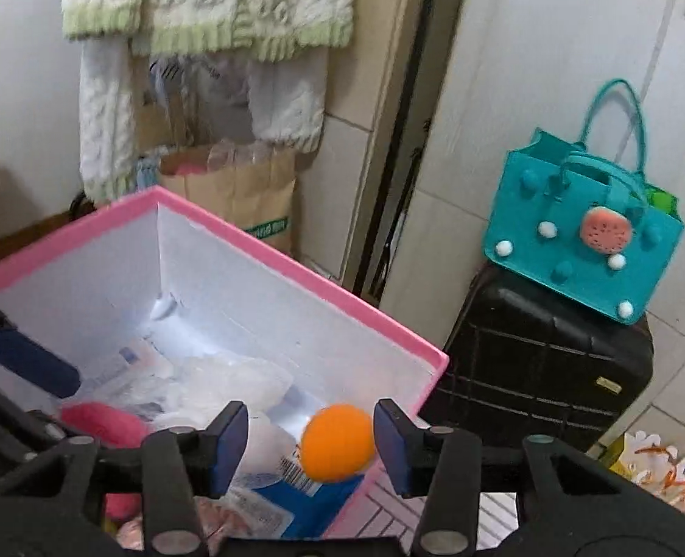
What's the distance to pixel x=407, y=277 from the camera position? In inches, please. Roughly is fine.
Roughly 41 inches.
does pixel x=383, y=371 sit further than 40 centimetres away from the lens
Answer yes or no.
No.
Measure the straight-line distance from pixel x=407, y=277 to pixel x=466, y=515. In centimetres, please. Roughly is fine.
Roughly 99 centimetres.
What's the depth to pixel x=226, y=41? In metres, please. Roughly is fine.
Roughly 0.71 metres.
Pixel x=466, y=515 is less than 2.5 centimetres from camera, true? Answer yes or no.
No.
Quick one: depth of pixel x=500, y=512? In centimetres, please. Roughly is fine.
Roughly 26 centimetres.
